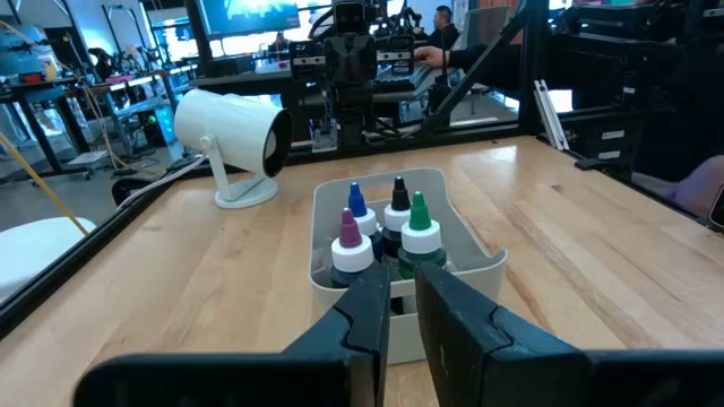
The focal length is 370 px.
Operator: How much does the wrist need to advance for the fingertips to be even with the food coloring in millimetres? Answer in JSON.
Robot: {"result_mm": 122}
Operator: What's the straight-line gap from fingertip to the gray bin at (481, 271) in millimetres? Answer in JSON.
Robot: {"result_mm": 157}
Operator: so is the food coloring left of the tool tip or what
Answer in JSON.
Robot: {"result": true}
